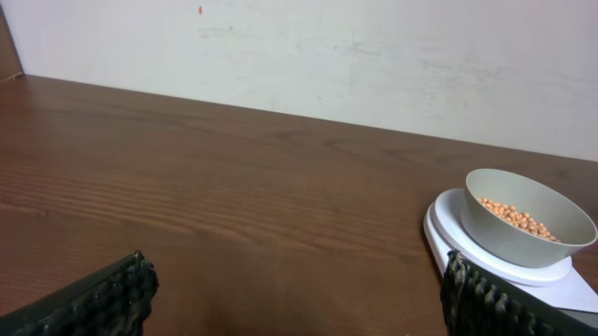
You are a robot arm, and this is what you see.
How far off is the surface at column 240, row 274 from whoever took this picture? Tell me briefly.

It's about 280 mm away.

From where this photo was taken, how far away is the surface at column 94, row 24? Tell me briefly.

Close to 541 mm.

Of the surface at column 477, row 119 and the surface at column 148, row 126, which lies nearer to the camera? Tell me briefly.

The surface at column 148, row 126, by the look of it.

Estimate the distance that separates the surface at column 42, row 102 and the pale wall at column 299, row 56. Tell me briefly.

Around 444 mm.

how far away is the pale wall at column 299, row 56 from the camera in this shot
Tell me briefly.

Maybe 558 mm.

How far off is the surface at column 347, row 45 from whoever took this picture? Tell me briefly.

I'd say 545 mm.

